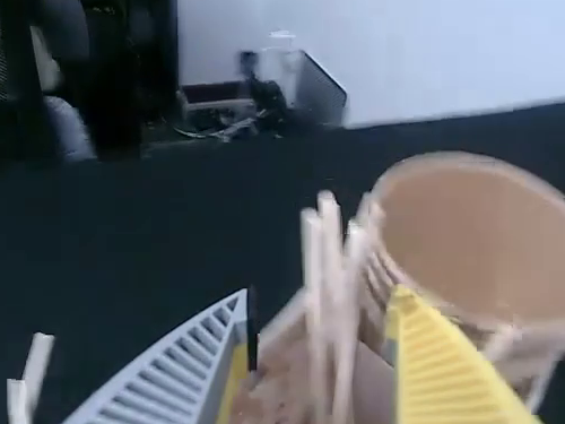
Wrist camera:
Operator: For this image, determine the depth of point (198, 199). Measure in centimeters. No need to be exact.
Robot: Around 45 cm.
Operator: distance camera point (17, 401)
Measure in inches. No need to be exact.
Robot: Roughly 12 in from the viewpoint.
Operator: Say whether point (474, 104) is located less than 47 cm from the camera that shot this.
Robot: No
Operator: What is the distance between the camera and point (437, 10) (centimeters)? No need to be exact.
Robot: Estimated at 86 cm.
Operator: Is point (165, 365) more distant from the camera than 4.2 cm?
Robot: Yes
